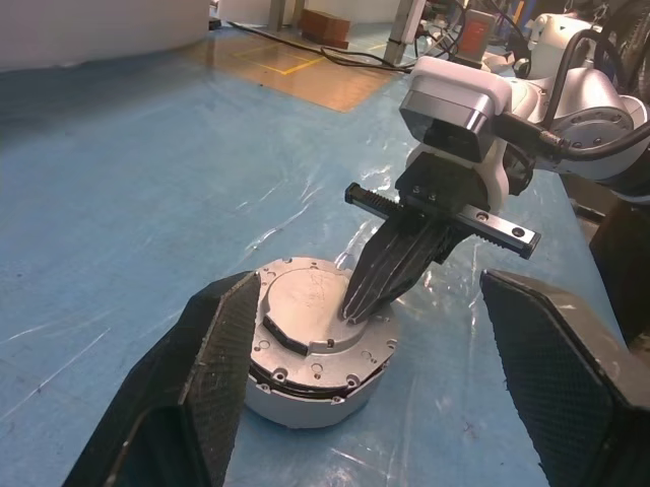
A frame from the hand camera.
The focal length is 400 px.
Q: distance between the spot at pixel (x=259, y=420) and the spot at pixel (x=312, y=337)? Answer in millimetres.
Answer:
53 mm
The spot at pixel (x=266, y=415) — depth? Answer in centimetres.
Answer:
Approximately 19.4 cm.
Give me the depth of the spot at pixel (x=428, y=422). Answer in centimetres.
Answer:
I'd estimate 21.8 cm.
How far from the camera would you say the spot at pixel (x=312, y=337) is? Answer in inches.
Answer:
Its depth is about 7.6 in.
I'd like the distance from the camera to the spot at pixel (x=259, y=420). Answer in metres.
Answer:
Somewhere near 0.202 m.
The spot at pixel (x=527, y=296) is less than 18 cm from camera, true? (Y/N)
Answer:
Y
